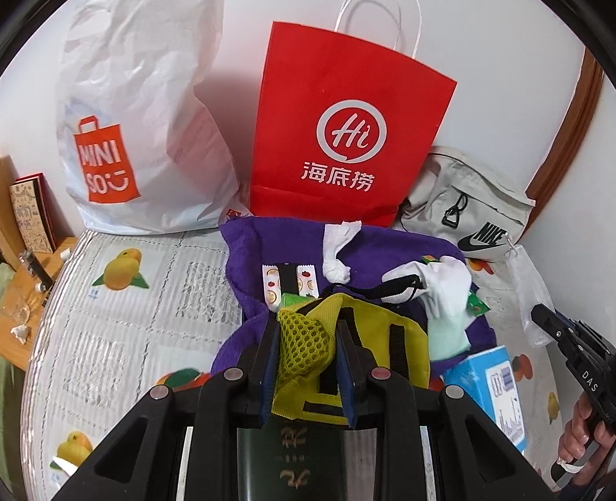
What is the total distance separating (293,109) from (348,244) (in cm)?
19.2

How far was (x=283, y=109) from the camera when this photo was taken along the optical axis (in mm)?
247

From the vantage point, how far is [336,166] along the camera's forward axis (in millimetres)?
303

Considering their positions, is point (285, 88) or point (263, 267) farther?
point (263, 267)

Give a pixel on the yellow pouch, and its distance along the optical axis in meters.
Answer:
(377,328), 0.140 meters

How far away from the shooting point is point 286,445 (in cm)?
12.7

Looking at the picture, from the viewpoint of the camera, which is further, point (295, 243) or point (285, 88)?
point (295, 243)

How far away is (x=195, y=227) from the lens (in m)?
0.290

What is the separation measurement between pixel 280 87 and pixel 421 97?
0.539 ft

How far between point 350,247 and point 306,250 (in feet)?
0.217

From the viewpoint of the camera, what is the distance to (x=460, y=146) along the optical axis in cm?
40.5

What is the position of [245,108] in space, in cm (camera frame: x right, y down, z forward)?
(-9.5, -22.0, 32.6)

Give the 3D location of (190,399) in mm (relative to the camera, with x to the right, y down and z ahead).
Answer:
(-39, 49, 64)

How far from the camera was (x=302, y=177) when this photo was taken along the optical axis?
1.033ft

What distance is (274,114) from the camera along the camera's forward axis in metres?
0.251

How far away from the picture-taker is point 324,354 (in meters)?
0.100

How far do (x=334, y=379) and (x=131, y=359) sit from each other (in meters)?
0.211

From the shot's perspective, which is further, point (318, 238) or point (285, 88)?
point (318, 238)
